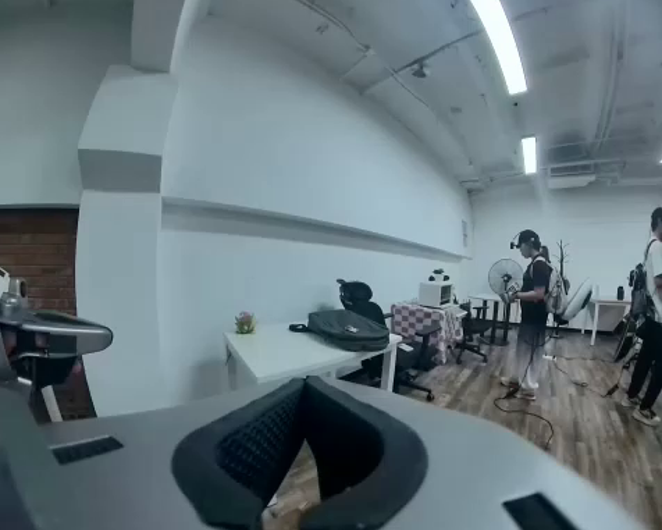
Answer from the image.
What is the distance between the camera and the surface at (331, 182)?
Approx. 164.1 centimetres
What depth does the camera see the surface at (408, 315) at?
Approx. 225.6 centimetres
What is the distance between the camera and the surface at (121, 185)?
Approx. 67.5 centimetres
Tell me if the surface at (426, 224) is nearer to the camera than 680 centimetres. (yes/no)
Yes
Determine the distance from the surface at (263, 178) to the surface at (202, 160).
Approx. 39.1 centimetres
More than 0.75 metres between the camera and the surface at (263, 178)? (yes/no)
Yes
